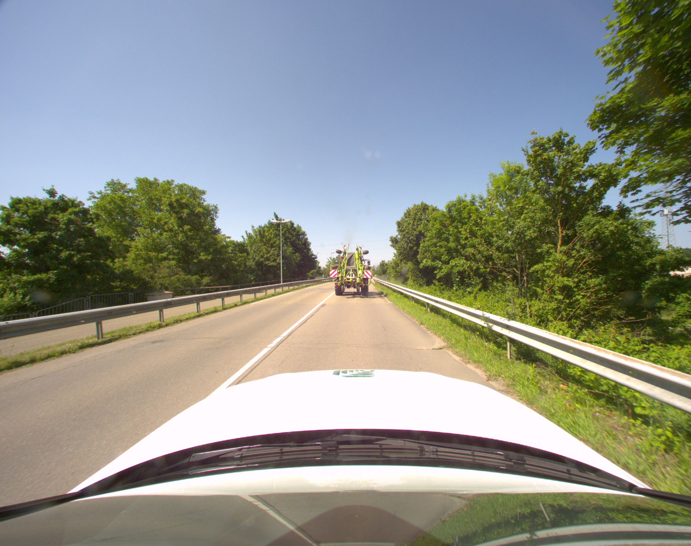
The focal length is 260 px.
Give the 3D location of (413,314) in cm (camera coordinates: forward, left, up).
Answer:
(891, -218, -145)

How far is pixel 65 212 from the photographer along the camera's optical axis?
49.0 feet

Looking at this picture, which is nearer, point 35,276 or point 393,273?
point 35,276

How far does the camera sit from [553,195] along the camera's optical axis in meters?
10.1

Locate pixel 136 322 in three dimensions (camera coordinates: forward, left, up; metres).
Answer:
(10.27, 8.50, -2.00)

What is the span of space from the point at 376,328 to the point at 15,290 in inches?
685

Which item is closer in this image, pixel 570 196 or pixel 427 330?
pixel 427 330

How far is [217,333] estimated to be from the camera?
674 centimetres

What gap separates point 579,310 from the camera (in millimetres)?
9628

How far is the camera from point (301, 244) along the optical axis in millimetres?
47855

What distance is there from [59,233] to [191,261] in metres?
8.80

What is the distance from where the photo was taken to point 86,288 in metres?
14.3

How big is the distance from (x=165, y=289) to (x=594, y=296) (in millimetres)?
24231

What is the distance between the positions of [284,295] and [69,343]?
1182 centimetres

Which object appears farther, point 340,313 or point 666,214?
point 340,313

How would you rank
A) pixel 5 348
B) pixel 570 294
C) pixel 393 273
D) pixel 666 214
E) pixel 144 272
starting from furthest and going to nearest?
pixel 393 273 → pixel 144 272 → pixel 570 294 → pixel 5 348 → pixel 666 214

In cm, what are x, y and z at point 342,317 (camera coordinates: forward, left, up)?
(894, 28, -158)

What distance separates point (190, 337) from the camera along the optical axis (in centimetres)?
639

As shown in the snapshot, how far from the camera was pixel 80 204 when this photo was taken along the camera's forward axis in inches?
618

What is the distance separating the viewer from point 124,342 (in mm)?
5945

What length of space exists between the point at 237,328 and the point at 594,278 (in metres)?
12.0

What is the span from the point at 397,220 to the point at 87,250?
2386 centimetres

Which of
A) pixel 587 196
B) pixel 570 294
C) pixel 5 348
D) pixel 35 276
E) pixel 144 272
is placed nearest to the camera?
pixel 5 348
